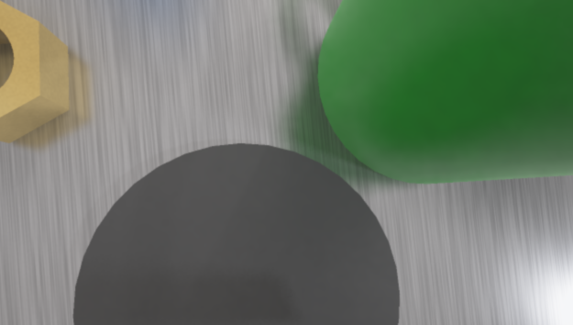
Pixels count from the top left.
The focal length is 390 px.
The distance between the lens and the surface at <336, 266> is 0.116 meters.
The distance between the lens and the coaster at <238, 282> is 0.113 meters.
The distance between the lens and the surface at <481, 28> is 0.048 meters.
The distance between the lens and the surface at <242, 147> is 0.116 meters.
